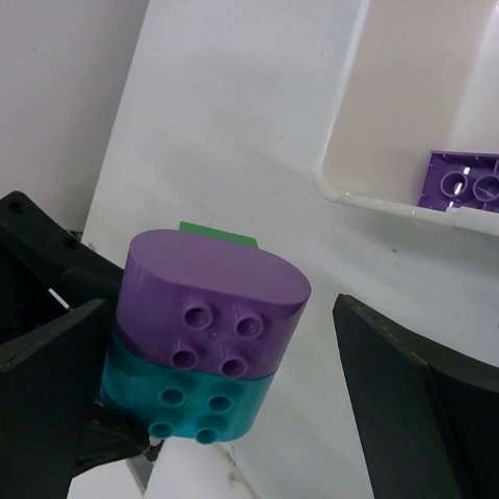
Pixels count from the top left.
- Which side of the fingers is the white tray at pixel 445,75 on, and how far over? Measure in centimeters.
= 11.6 right
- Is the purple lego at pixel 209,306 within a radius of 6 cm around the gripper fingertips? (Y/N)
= Y.
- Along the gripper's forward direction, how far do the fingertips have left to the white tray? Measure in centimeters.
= 12.6
